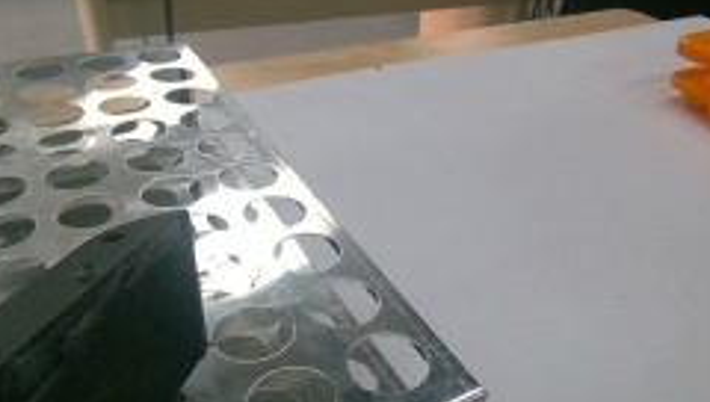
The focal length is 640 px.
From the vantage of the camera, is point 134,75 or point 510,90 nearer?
point 134,75

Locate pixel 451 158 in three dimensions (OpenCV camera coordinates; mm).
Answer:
(59, -26, 383)

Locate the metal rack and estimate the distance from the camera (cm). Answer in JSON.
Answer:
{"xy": [252, 373], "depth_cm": 14.9}

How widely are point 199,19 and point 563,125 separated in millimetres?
1372

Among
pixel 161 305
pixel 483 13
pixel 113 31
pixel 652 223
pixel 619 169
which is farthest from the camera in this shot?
pixel 483 13

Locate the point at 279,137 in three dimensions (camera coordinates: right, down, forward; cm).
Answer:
(-4.4, -3.8, 40.1)

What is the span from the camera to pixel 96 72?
290mm

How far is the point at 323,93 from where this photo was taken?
460 mm

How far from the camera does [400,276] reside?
0.289 meters

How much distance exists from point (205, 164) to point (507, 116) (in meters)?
0.261

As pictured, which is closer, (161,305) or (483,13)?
(161,305)

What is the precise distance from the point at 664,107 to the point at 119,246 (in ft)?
1.497

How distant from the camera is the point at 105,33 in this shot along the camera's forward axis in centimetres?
157.7

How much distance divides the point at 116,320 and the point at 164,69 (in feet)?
0.786

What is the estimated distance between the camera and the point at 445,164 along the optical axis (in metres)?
0.377

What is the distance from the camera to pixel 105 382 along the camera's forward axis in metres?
0.071

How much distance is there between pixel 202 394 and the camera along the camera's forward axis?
0.471ft

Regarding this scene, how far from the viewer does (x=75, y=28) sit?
2673 millimetres
